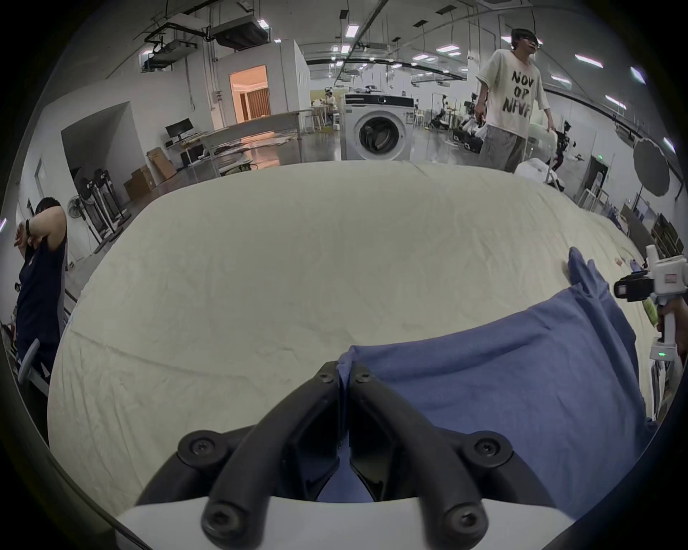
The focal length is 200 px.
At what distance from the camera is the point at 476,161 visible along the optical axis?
296.6 centimetres

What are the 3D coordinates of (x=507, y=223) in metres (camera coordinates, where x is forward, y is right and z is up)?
(0.339, 0.356, 0.114)

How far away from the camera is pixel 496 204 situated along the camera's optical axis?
0.40m

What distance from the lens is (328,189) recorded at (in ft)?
1.40

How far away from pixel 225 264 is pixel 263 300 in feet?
0.34

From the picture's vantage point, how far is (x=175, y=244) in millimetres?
317

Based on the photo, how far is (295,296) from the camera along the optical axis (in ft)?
0.76

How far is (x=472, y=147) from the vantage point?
3.32m

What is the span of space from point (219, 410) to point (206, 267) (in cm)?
21.2

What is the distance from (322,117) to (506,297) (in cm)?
652.8

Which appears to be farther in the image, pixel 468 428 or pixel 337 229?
pixel 337 229

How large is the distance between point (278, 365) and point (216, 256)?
0.706 ft

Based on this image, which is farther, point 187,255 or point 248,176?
point 248,176

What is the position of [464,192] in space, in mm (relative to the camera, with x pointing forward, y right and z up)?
(428, 304, 209)

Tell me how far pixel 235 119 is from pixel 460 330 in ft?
23.97

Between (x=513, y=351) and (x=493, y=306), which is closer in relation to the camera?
(x=513, y=351)

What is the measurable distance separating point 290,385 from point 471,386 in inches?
6.61

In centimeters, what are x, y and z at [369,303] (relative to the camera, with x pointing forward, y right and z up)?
(22.3, 2.8, -3.1)

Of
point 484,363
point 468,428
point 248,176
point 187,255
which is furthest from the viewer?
point 248,176

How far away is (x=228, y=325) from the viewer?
203 millimetres

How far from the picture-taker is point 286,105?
14.526 feet

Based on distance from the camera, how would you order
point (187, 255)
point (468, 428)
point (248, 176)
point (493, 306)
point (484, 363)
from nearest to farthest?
point (468, 428), point (484, 363), point (493, 306), point (187, 255), point (248, 176)

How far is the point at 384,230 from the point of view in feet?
1.03
